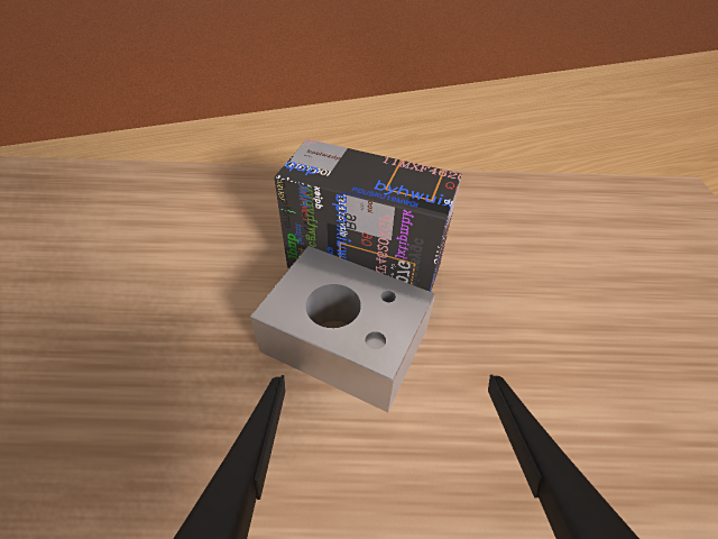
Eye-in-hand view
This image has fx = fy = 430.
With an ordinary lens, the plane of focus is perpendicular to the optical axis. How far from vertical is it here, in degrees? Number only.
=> 48
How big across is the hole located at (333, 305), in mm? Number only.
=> 27
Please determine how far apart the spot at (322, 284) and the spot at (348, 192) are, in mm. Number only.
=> 48
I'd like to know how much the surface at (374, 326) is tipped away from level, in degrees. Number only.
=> 1
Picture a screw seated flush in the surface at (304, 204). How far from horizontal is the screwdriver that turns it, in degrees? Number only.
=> 0
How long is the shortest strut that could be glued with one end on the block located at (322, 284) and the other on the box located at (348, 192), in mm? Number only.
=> 5
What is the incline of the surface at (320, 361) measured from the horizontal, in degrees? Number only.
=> 90
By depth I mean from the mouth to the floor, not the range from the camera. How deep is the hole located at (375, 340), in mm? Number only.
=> 3
